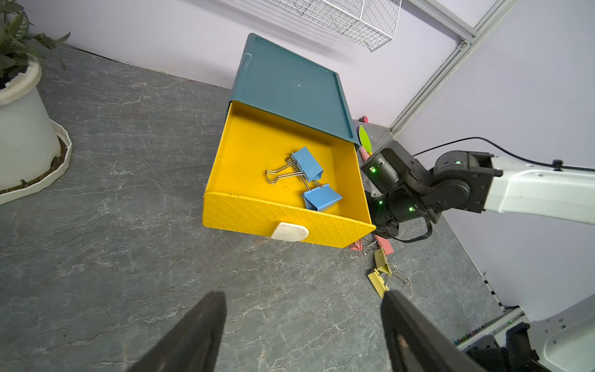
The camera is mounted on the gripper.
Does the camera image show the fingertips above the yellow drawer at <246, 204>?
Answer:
no
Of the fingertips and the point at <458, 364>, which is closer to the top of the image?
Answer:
the fingertips
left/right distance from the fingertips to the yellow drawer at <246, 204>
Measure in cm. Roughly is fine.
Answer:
left by 5
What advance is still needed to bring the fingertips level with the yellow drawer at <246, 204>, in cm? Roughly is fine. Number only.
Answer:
10
